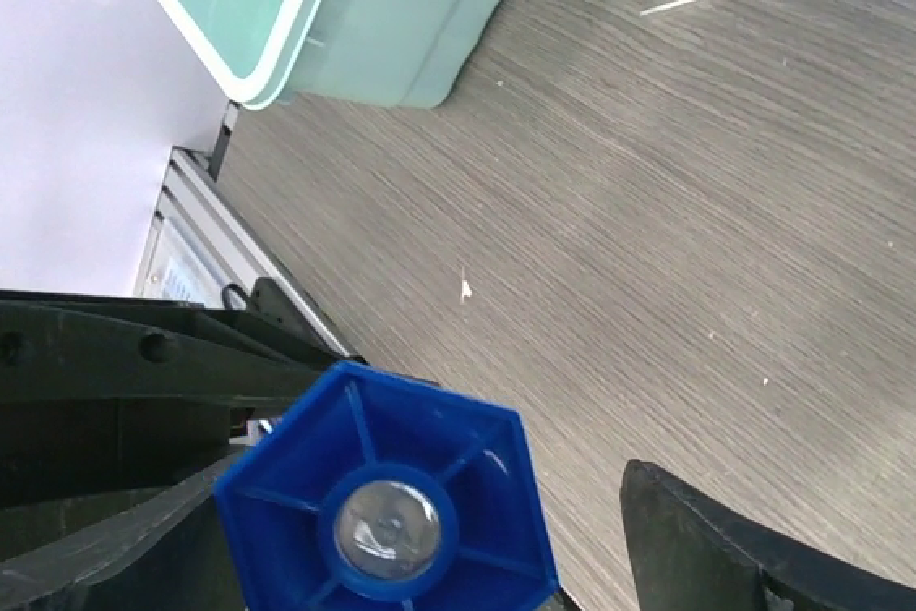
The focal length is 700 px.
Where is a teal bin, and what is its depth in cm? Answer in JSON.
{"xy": [357, 49], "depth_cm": 37.2}
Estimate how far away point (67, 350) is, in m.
0.163
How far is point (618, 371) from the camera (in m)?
0.387
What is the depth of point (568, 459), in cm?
41.3
